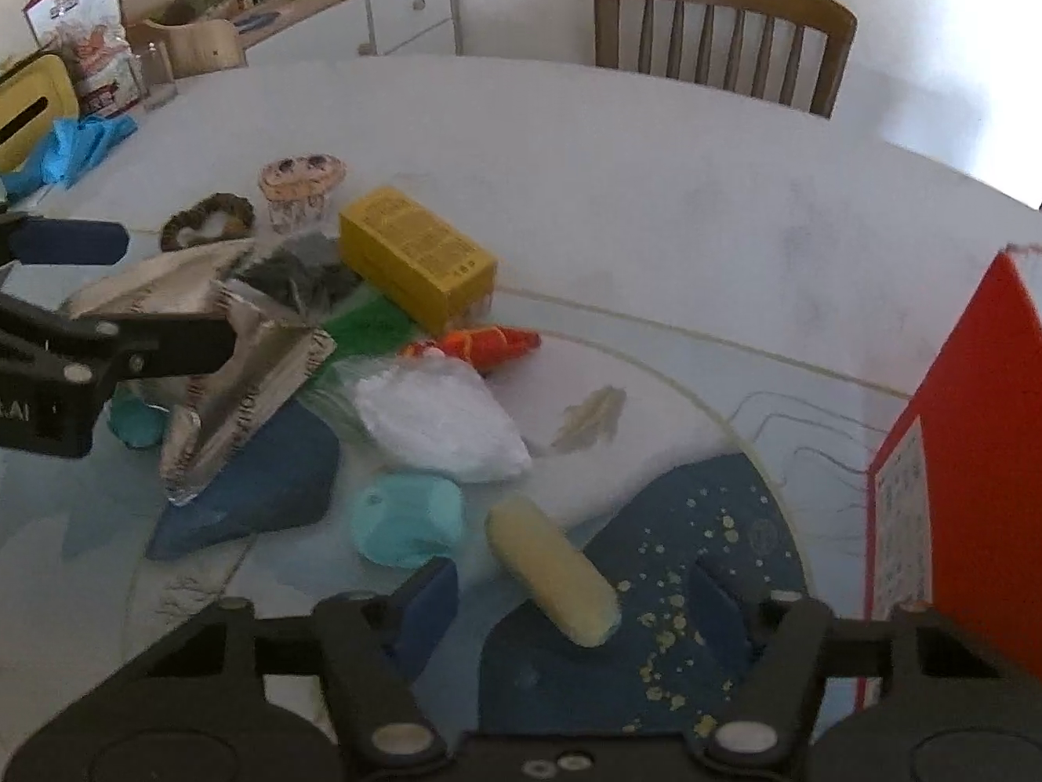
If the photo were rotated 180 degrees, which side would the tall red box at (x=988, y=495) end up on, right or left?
left
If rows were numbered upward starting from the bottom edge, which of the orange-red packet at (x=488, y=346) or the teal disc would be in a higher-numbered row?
the orange-red packet
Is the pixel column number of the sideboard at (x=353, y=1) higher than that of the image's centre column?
no
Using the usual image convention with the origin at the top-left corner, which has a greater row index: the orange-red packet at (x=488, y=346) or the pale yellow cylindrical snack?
the pale yellow cylindrical snack
